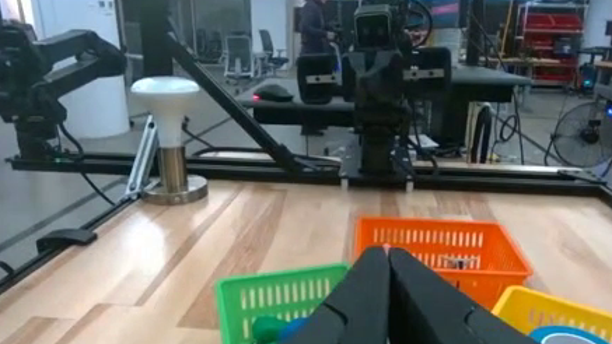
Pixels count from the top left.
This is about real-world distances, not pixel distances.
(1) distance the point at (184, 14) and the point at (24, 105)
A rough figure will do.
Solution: 144 in
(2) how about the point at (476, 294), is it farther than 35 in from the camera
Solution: No
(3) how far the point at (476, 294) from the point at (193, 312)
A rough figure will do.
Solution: 10 in
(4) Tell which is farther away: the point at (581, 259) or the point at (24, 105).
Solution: The point at (24, 105)
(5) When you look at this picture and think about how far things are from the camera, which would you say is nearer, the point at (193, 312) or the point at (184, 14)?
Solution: The point at (193, 312)
